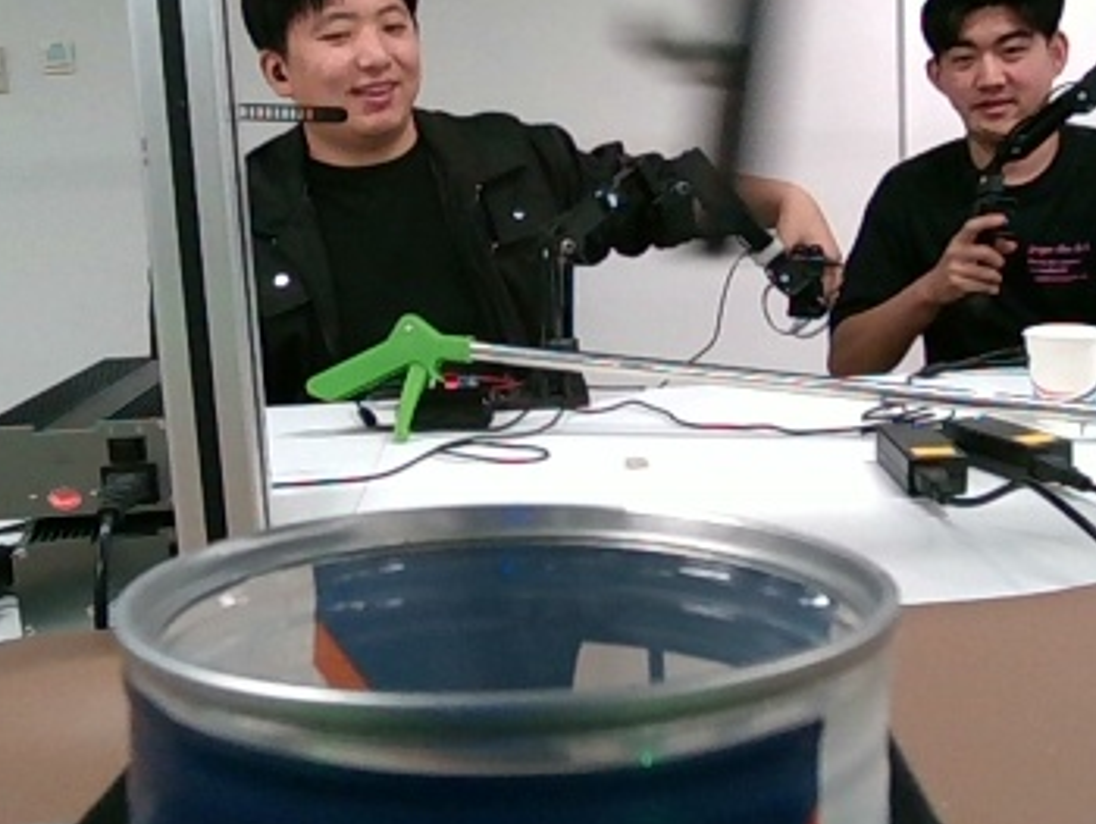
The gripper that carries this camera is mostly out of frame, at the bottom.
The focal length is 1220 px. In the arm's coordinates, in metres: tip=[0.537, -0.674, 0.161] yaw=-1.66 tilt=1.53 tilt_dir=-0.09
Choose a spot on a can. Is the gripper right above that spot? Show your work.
Can: pixel (508, 784)
Going straight down, the gripper lands at: (534, 795)
Offset right in the picture ≈ 0.004 m
Offset up in the picture ≈ -0.071 m
Picture right, in the arm's axes = (cos(yaw), sin(yaw)) = (cos(-1.66), sin(-1.66)) = (-0.089, -0.996)
Picture up, in the arm's axes = (-sin(yaw), cos(yaw)) = (0.996, -0.089)
Move = offset right × picture right + offset up × picture up = 0.004 × (-0.089, -0.996) + (-0.071) × (0.996, -0.089) = (-0.071, 0.002) m
Goal = tip + move = (0.537, -0.674) + (-0.071, 0.002) = (0.466, -0.672) m
Distance to move = √((-0.071)² + 0.002²) = 0.071 m
Lined up (within 0.02 m)? 0.071 ≥ 0.02, so no
